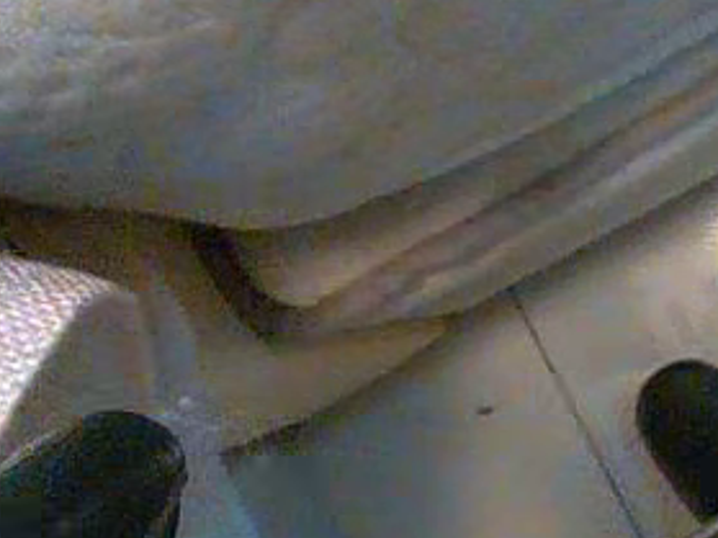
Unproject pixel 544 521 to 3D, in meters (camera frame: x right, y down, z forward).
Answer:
(0.114, 0.156, 0.634)

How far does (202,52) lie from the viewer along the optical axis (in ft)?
0.552

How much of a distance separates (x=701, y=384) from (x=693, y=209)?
0.102 metres

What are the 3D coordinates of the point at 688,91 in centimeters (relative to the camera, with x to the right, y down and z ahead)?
(11.3, -6.1, 36.3)

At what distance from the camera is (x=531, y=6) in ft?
0.703

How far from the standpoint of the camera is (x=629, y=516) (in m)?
0.629

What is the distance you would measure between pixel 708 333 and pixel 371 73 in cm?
46.3

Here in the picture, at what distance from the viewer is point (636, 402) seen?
0.627 meters

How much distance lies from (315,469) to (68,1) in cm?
55.7

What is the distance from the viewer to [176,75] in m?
0.168

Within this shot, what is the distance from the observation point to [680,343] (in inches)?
24.42

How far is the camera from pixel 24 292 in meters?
0.134

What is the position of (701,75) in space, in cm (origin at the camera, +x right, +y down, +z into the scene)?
(11.3, -6.3, 35.0)

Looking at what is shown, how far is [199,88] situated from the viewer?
0.178m

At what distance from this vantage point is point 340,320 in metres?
0.414
